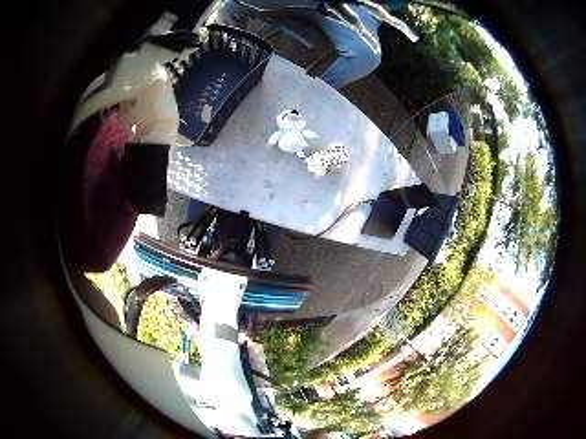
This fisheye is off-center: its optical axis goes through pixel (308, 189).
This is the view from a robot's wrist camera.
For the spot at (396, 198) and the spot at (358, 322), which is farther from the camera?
the spot at (358, 322)
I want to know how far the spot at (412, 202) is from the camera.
65.9 centimeters
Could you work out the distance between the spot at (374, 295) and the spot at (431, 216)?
215.2 centimeters
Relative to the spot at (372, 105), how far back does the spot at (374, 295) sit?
106.5 centimeters
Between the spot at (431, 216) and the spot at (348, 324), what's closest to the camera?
the spot at (431, 216)
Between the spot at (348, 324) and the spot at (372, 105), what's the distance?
373.0 centimeters
